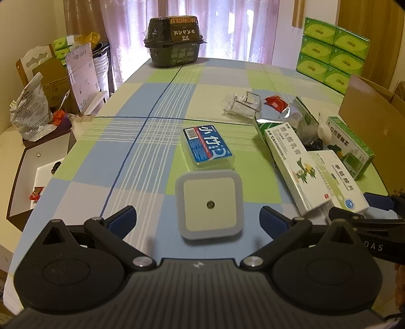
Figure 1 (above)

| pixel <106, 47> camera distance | 1135 millimeters |
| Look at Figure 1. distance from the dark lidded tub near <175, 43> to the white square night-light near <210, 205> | 514 millimeters |
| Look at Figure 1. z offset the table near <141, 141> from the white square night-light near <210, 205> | 124 millimeters |
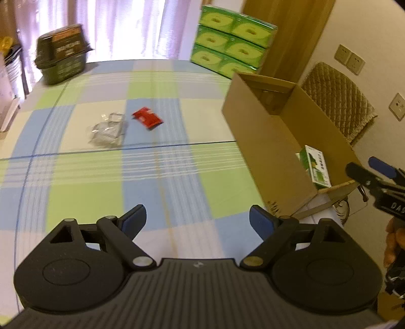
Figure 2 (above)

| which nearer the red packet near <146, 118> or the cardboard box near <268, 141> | the cardboard box |
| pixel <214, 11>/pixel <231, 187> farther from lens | pixel <214, 11> |
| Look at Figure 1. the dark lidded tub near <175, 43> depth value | 488 millimeters |
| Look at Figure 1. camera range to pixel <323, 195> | 184 millimeters |
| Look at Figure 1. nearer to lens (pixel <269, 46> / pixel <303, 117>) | pixel <303, 117> |
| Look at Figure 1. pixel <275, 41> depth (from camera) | 1190 millimeters |
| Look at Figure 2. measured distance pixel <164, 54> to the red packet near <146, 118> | 1272 millimeters |
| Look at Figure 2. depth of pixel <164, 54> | 1384 millimeters |
